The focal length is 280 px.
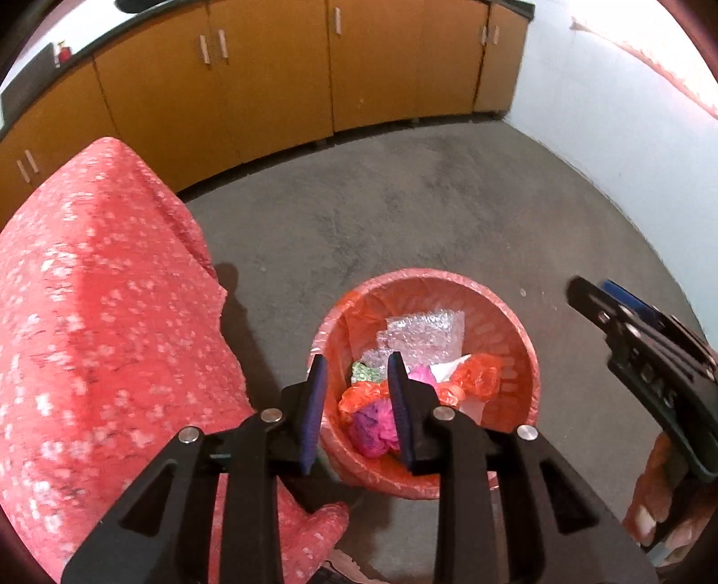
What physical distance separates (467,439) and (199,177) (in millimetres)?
1107

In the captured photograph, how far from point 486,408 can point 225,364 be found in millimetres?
385

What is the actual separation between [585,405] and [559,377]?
0.12 metres

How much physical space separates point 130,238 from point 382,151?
1023 millimetres

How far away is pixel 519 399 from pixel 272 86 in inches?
41.57

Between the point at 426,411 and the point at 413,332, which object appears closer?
the point at 426,411

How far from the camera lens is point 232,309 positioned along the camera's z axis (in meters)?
0.66

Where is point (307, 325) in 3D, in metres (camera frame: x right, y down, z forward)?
(-0.118, 0.077, 0.634)

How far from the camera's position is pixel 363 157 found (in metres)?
1.00

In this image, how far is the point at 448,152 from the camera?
1.04m

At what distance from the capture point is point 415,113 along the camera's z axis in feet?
3.53

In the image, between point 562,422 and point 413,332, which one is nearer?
point 413,332

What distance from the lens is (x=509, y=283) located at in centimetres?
68.4

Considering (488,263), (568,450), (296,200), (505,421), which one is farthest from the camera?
(296,200)

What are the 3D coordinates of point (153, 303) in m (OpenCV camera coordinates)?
(-0.202, 0.011, 0.219)

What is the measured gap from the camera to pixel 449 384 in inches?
13.64

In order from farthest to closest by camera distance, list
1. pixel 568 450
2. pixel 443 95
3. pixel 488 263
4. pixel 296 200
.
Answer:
pixel 443 95 → pixel 296 200 → pixel 488 263 → pixel 568 450

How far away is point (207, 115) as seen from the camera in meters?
0.68

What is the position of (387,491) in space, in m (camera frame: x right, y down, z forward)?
(0.028, 0.197, 0.224)

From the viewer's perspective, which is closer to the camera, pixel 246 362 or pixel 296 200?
pixel 246 362

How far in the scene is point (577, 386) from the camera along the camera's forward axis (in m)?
0.52

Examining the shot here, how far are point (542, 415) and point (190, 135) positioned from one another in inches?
51.18

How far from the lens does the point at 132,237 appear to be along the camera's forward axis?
221 mm
